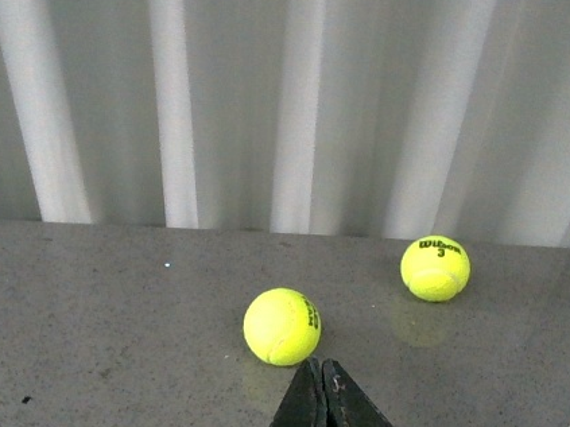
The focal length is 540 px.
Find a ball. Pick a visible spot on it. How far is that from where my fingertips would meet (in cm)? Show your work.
Where the fingertips would meet: pixel (307, 381), depth ≈ 10.2 cm
Ball: pixel (280, 321), depth ≈ 44.0 cm
Ahead = object depth − fingertip depth = 44.0 − 10.2 = 33.8 cm
Right of the fingertips ≈ 0.8 cm
Down from the fingertips ≈ 2.2 cm
Straight-line distance = √(ahead² + right² + down²) = √(33.8² + 0.8² + 2.2²) = 33.9 cm
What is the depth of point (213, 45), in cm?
54.5
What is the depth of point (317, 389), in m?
0.088
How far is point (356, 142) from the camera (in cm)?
60.8
